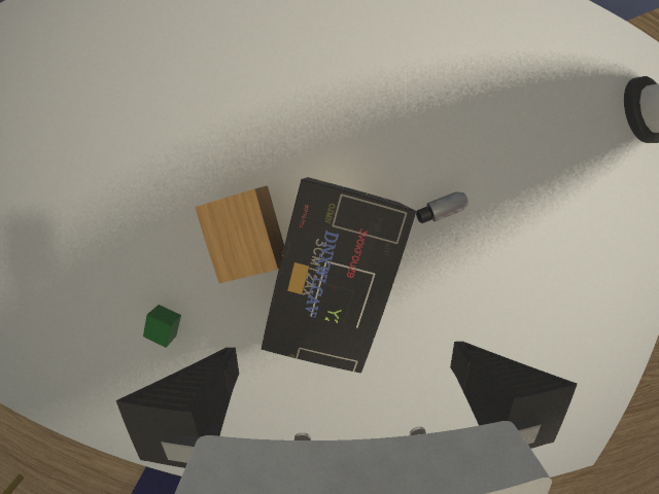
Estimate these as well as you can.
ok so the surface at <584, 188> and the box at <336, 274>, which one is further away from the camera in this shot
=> surface at <584, 188>
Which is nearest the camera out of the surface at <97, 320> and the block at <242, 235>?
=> block at <242, 235>
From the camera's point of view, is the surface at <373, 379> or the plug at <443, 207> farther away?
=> surface at <373, 379>
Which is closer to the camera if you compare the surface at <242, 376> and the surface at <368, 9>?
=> surface at <368, 9>
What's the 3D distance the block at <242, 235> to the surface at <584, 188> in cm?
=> 37.8
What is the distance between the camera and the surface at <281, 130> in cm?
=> 31.1
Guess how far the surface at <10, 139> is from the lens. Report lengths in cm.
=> 30.6
